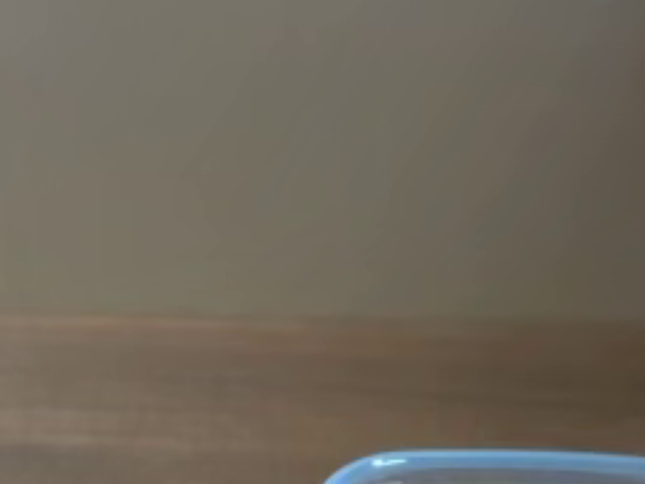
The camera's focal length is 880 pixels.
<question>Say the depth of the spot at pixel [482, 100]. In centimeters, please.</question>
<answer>approximately 58.8 centimeters</answer>
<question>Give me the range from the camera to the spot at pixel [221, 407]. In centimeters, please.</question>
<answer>approximately 51.1 centimeters</answer>
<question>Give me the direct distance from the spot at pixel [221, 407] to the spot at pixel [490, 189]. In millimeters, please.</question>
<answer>approximately 237 millimeters</answer>
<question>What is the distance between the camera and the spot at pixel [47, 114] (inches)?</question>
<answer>approximately 23.2 inches</answer>
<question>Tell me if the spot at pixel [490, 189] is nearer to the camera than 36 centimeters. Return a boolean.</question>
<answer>false</answer>
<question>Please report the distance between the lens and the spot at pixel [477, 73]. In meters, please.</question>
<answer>approximately 0.582 meters</answer>
